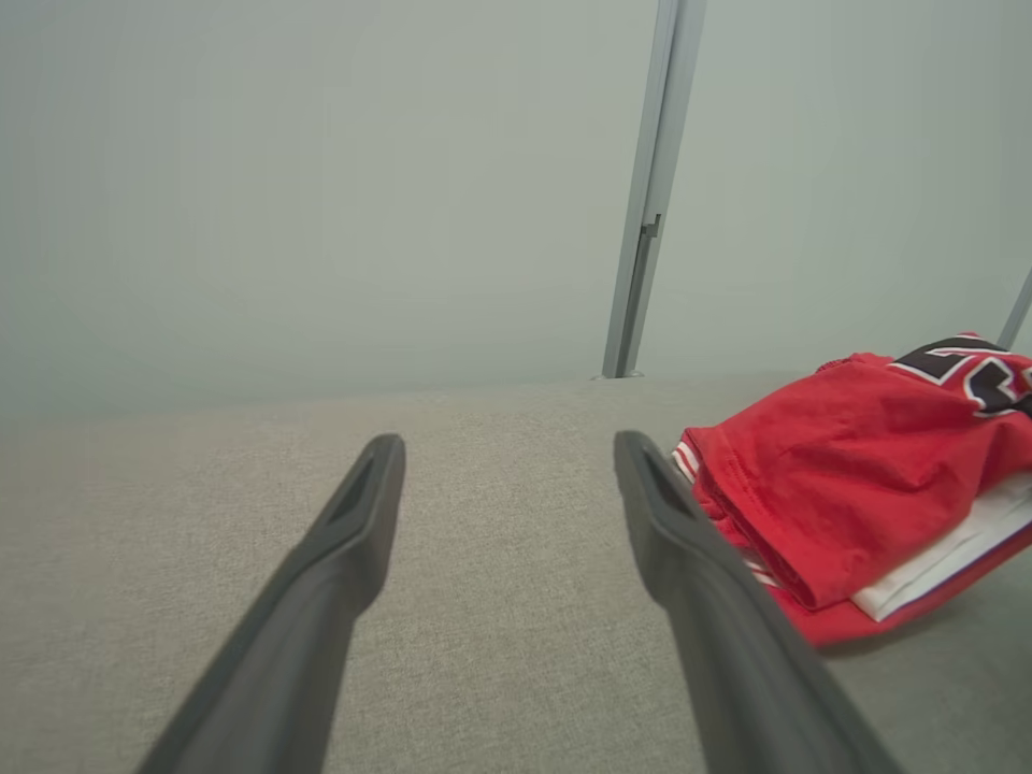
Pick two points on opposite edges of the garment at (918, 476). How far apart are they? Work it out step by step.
Real size ≈ 12.6 cm
Edges: (854, 355), (974, 581)
Size in the image = √((974 − 854)² + (581 − 355)²) = 256 px
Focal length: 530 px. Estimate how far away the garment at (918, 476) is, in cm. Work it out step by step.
Distance = focal length × real size ÷ size in the image = 530 × 12.6 ÷ 256 = 26.1 cm
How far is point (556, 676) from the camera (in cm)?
22.9
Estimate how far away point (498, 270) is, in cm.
75.1
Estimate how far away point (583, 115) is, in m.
0.705
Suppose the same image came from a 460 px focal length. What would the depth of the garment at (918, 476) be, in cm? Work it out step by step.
Distance = focal length × real size ÷ size in the image = 460 × 12.6 ÷ 256 = 22.6 cm
